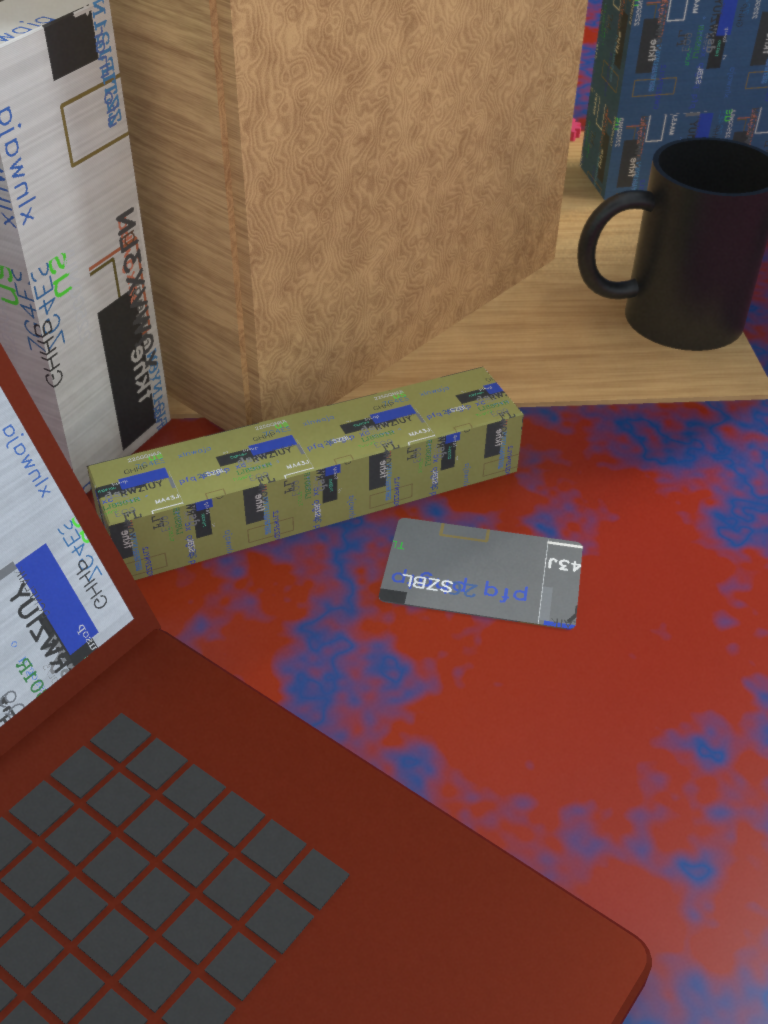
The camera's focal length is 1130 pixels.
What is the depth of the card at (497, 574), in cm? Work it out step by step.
Actual size: about 8.6 cm
Opposite edges: (388, 559), (578, 586)
Size in the image = sqrt((578 - 388)^2 + (586 - 559)^2) = 192 px
Depth = focal length * actual size / size in the image = 1130 * 8.6 / 192 = 50.6 cm
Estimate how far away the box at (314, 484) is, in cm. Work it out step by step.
Actual size: about 5.4 cm
Opposite edges: (297, 413), (325, 525)
Size in the image = sqrt((325 - 297)^2 + (525 - 413)^2) = 115 px
Depth = focal length * actual size / size in the image = 1130 * 5.4 / 115 = 53.1 cm
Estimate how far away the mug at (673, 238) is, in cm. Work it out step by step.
Actual size: about 11.1 cm
Opposite edges: (646, 338), (701, 137)
Size in the image = sqrt((701 - 646)^2 + (338 - 137)^2) = 208 px
Depth = focal length * actual size / size in the image = 1130 * 11.1 / 208 = 60.3 cm
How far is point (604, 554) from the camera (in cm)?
51.6
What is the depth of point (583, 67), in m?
0.94
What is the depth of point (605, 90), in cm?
73.4
